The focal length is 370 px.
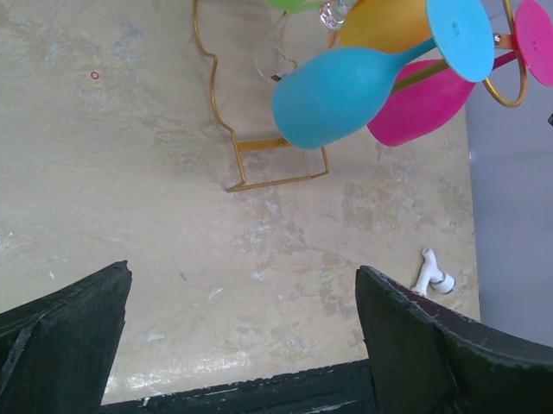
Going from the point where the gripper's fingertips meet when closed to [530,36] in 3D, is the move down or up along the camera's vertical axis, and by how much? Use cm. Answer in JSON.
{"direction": "up", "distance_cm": 16.6}

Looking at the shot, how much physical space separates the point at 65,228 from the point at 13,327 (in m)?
0.367

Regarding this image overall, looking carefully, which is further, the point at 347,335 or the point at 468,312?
the point at 468,312

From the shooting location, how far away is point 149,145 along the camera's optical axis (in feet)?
1.525

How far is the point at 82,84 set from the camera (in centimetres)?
42.9

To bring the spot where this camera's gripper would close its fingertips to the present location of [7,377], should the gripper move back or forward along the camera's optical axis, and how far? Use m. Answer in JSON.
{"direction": "back", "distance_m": 0.075}

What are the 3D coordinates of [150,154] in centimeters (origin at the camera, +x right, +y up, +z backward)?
(-16.0, 6.6, -46.4)

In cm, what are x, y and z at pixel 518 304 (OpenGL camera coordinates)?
(51.6, -20.8, -80.3)

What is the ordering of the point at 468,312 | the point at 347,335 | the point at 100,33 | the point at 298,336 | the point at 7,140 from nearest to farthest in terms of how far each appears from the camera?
the point at 7,140 < the point at 100,33 < the point at 298,336 < the point at 347,335 < the point at 468,312

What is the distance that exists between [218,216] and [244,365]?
204 millimetres

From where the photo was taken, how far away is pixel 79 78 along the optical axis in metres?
0.429

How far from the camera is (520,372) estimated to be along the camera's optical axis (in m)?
0.057

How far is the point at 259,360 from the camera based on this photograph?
1.680ft

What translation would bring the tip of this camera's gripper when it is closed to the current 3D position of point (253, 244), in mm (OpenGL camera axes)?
(-20, -28, -381)

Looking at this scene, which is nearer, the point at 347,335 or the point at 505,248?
the point at 347,335

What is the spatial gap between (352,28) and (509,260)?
678 millimetres

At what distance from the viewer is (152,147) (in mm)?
466

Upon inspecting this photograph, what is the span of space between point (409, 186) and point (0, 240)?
2.160ft

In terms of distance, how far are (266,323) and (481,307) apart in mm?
596

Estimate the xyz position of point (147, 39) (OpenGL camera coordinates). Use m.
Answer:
(-0.170, 0.220, -0.479)

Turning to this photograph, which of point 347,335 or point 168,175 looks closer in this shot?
point 168,175

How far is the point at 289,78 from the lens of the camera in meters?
0.344

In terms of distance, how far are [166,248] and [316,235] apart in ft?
0.793

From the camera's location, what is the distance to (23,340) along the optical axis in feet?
0.253

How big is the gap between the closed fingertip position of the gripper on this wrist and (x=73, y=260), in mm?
333

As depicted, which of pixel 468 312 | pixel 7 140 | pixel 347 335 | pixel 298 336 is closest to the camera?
pixel 7 140

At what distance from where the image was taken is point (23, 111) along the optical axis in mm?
393
